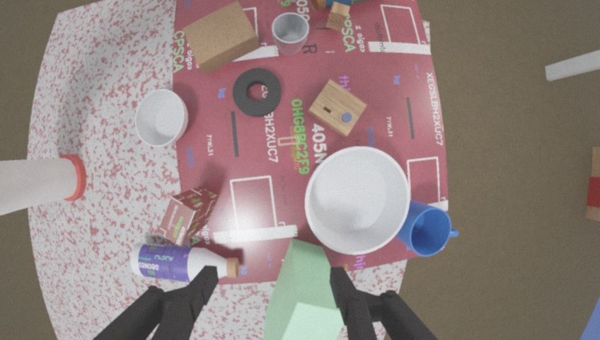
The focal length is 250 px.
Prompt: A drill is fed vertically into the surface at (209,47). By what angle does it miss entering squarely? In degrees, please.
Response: about 0 degrees

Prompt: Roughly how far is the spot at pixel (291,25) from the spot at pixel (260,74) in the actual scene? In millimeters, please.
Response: about 88 mm

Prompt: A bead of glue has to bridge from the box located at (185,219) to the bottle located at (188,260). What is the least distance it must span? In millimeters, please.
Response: about 32 mm

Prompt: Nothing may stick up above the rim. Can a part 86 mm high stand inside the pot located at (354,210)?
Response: no

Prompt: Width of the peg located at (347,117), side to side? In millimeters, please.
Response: about 14 mm

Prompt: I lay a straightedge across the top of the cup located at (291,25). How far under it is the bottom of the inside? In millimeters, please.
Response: about 56 mm

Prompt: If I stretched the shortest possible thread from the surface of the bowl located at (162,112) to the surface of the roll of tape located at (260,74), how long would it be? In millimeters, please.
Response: about 70 mm

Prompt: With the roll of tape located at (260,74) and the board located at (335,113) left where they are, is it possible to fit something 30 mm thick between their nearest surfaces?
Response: yes

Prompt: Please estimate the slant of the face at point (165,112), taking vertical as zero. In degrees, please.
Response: about 90 degrees

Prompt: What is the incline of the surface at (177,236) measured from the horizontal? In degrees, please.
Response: about 0 degrees

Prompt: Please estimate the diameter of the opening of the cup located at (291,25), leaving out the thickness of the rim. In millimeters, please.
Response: about 45 mm

